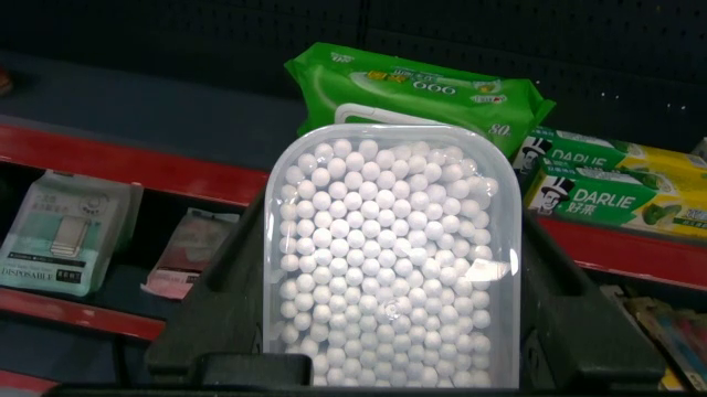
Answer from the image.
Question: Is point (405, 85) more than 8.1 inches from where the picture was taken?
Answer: yes

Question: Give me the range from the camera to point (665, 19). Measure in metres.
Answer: Estimated at 0.487 metres.

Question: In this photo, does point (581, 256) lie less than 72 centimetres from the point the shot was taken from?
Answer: yes

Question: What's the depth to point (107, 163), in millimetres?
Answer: I'd estimate 365 millimetres.

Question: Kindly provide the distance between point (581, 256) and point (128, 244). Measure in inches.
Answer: Estimated: 31.1 inches.

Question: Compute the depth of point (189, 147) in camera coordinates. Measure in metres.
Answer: Point (189, 147) sits about 0.374 metres away.

